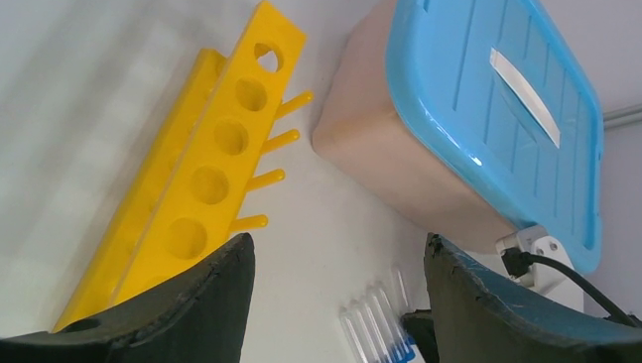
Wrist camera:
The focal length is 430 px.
What's the depth of the spot at pixel <356, 73> in this frame? -> 383mm
What's the depth of the spot at pixel <176, 309> in this frame? -> 84mm
What's the depth of the spot at pixel <98, 227> in this frame? -> 281mm
What's the depth of the spot at pixel <545, 104> in this frame? -> 406mm
What's the depth of the spot at pixel <482, 325> in this frame? -> 84mm
What's the depth of the spot at pixel <437, 69> in this frame? -> 295mm
Estimate the true distance between the spot at pixel <437, 69> and the spot at pixel <482, 325>. -> 241mm
Depth of the spot at pixel <454, 196> from the viewer? -> 372mm
